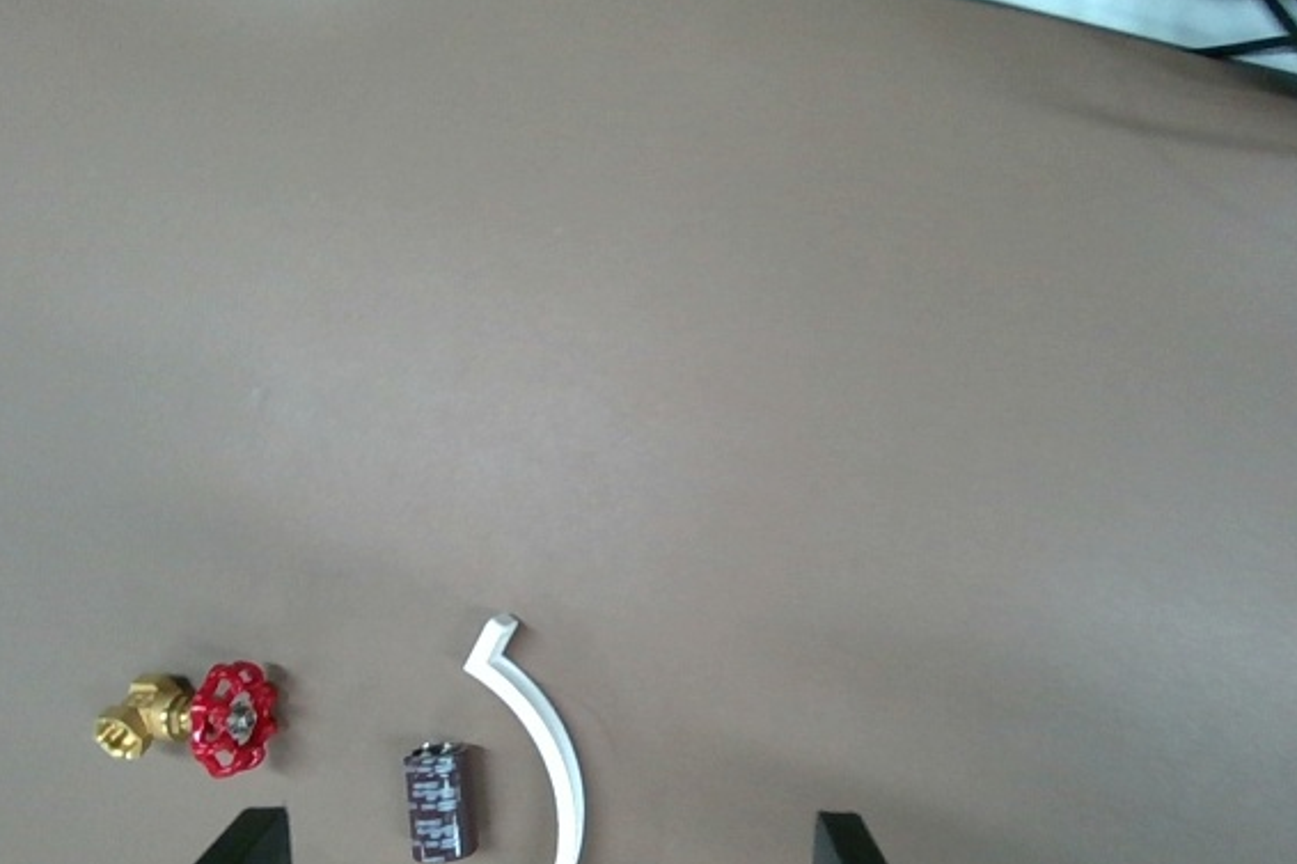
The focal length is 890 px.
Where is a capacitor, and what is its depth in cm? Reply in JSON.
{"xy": [438, 800], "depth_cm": 38.8}
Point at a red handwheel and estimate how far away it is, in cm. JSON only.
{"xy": [202, 718], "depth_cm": 38.3}
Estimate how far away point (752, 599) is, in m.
0.39
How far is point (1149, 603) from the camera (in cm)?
37.0
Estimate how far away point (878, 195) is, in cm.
39.0
